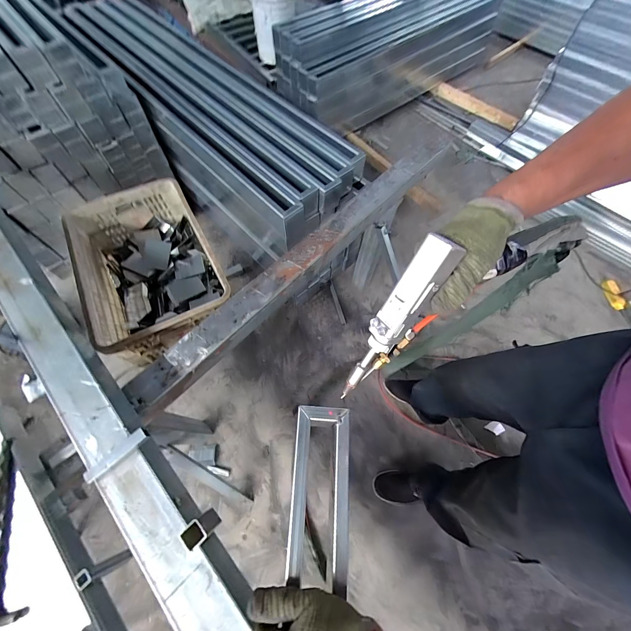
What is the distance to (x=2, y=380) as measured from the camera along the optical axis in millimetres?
1222

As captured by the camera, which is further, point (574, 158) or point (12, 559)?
point (12, 559)

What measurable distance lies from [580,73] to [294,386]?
7.363 ft

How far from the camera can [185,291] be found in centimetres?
92.1

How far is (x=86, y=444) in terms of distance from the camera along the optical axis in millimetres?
491

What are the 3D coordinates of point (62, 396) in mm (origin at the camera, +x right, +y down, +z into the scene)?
(-472, 152, 529)

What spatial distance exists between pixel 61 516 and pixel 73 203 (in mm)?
1171

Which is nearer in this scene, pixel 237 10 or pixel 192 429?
pixel 192 429

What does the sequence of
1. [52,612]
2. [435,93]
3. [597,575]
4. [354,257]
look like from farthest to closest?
[435,93], [354,257], [52,612], [597,575]

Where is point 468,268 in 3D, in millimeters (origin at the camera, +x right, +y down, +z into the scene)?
(167, -52, 311)

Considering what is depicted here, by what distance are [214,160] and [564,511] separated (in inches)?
49.76

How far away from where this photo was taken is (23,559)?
466 millimetres

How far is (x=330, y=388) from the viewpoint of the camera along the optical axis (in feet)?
4.152

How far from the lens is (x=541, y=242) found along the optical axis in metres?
0.385

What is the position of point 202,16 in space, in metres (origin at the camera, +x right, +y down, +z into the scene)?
(-0.718, -1.903, 1.807)

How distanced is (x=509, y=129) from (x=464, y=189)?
2.034ft

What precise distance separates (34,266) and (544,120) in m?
2.674

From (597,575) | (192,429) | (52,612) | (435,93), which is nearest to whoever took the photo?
(597,575)

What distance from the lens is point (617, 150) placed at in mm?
301

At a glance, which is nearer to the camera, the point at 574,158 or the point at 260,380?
the point at 574,158

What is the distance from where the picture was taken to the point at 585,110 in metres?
1.692

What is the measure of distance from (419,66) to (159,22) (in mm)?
1561

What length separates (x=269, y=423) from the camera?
3.962 ft
